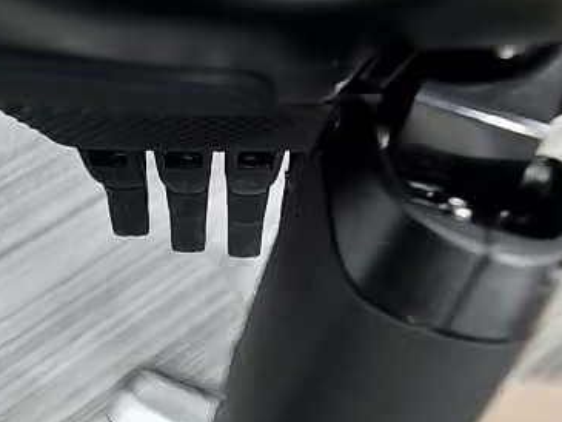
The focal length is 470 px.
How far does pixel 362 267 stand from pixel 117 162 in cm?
8.2

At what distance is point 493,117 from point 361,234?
22 mm

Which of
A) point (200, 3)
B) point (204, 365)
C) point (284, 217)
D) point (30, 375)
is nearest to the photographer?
point (200, 3)

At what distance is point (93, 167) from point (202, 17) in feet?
0.262

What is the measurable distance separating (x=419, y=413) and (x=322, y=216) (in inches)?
1.34

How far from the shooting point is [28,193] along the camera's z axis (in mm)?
559

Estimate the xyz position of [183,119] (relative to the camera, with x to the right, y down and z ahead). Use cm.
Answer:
(-1.7, -1.6, 8.2)

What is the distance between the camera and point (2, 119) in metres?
0.565

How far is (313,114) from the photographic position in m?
0.076

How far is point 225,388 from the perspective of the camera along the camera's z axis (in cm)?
9.5

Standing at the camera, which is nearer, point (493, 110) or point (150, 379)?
point (493, 110)

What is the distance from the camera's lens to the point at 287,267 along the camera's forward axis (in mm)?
79

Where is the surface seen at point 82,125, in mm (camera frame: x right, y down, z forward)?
(-34, -15, 78)

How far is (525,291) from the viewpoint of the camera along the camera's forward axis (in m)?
0.064

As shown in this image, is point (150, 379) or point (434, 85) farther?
point (150, 379)

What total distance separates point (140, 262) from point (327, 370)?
545 millimetres

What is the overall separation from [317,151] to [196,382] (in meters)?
0.553

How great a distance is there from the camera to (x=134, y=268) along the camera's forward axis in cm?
58.1

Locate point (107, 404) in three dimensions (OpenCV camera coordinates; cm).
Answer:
(-20.7, 23.0, 52.7)

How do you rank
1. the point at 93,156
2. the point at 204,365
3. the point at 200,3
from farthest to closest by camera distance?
1. the point at 204,365
2. the point at 93,156
3. the point at 200,3

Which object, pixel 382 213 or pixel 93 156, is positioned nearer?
pixel 382 213

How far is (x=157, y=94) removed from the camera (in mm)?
63

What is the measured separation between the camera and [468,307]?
65mm
